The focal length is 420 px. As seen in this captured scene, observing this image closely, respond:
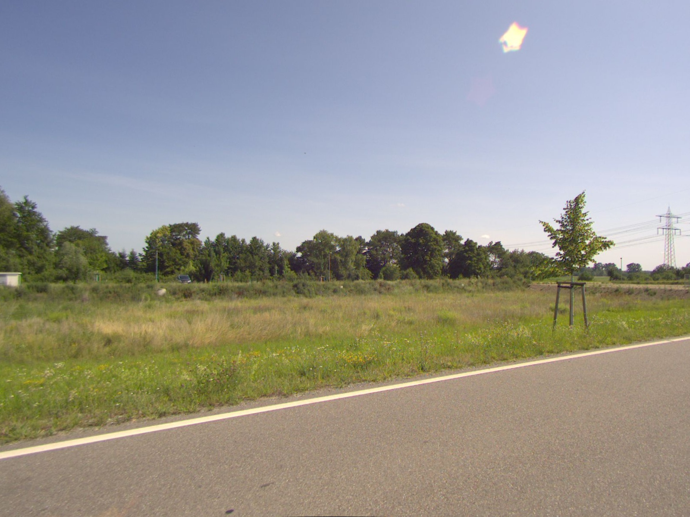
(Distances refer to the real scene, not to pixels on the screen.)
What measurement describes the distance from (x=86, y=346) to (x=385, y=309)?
71.1ft

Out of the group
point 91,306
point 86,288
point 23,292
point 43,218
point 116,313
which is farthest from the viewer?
point 43,218

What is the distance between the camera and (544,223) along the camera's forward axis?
42.5 feet

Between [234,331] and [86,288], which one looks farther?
[86,288]

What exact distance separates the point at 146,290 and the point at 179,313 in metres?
19.8

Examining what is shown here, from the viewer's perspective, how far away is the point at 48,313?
26.6m

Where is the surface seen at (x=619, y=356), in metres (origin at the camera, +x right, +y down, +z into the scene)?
(4.48, 1.55, 7.00)

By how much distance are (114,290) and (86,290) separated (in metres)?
2.53

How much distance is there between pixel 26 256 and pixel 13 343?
57.1 meters

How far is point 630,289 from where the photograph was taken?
58683 mm

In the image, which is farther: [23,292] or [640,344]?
[23,292]

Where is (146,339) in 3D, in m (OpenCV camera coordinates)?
(-9.27, 3.63, 19.66)

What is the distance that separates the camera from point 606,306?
4086 centimetres

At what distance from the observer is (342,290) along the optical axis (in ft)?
188

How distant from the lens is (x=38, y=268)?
63.4 m

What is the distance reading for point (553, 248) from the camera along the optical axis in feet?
41.1

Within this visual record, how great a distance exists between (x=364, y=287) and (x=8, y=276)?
4408 centimetres

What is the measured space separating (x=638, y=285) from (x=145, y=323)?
67890mm

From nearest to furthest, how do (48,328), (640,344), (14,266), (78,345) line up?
1. (640,344)
2. (78,345)
3. (48,328)
4. (14,266)

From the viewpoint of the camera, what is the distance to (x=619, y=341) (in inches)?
327

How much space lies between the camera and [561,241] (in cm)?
1266

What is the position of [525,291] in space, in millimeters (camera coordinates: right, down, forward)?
(26554, 4582, 63151)

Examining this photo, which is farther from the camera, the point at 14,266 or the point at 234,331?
the point at 14,266
